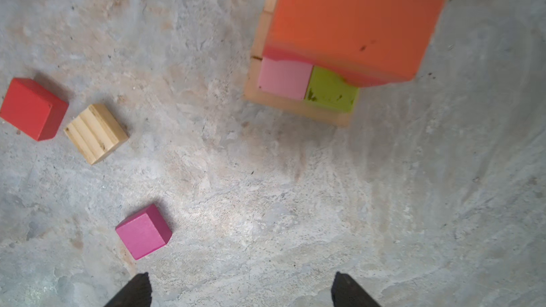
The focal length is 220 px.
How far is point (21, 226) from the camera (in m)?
0.192
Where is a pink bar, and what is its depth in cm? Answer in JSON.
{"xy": [284, 76], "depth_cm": 13.2}
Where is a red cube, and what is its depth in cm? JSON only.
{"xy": [31, 108], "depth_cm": 15.6}
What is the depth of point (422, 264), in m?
0.188
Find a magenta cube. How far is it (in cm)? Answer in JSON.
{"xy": [143, 231], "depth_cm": 17.4}
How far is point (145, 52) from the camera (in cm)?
16.0
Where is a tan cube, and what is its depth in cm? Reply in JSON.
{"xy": [96, 133], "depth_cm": 16.0}
